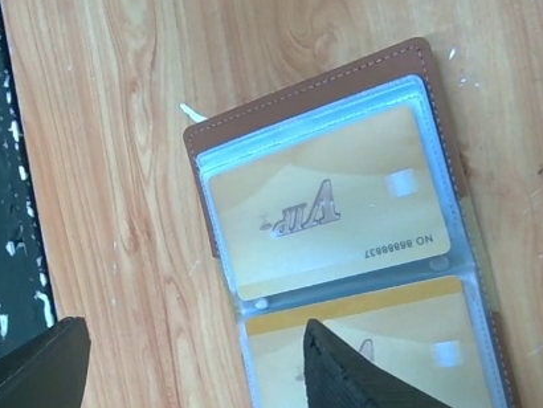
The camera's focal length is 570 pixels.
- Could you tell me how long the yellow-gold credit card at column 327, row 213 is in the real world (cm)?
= 8.6
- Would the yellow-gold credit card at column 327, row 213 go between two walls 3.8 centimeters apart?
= No
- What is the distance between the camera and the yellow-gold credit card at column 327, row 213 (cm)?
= 21.5
